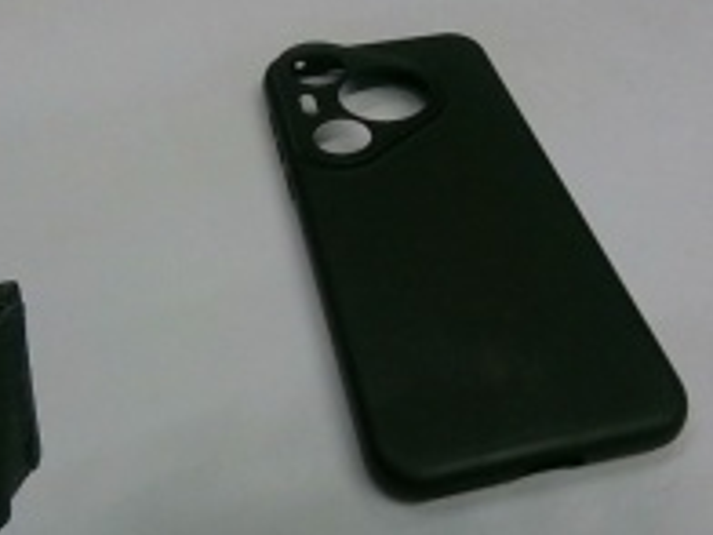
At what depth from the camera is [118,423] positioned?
0.18 meters

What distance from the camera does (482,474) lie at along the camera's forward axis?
17.3cm

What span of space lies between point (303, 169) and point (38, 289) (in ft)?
0.27

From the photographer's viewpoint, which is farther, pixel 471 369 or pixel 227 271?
pixel 227 271

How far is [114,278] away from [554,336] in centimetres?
11.8

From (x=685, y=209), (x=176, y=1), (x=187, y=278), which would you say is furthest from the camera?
(x=176, y=1)

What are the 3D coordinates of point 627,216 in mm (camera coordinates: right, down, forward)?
(80, -15, 233)

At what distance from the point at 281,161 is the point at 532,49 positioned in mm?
107

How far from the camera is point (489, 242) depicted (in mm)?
214

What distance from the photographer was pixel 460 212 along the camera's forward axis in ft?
0.72

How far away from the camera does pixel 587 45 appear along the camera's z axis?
0.29 m

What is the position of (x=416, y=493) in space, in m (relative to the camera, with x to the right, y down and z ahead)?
(0.013, 0.049, 0.172)

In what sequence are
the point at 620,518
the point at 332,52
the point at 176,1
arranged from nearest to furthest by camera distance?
the point at 620,518
the point at 332,52
the point at 176,1

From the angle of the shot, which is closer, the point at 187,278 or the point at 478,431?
the point at 478,431

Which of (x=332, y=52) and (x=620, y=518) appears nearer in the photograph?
(x=620, y=518)

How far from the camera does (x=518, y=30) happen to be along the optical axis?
29.6 cm

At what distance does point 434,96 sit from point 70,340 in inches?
5.25

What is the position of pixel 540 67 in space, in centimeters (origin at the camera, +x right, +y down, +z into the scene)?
(6.5, -7.1, 28.2)

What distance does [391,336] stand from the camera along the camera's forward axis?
19.3 cm

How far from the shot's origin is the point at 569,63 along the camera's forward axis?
11.14 inches

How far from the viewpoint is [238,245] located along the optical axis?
224 mm

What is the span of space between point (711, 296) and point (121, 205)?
169 millimetres
